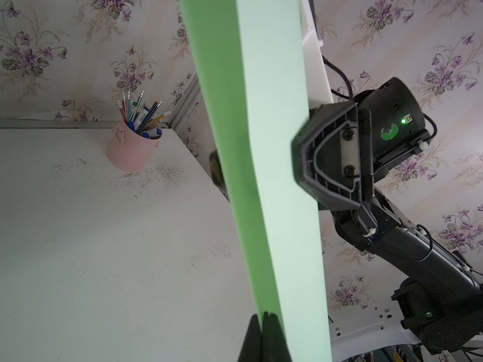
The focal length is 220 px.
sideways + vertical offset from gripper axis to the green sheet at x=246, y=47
left by 0.5 cm, then up by 9.4 cm
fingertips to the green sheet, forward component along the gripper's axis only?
0.5 cm
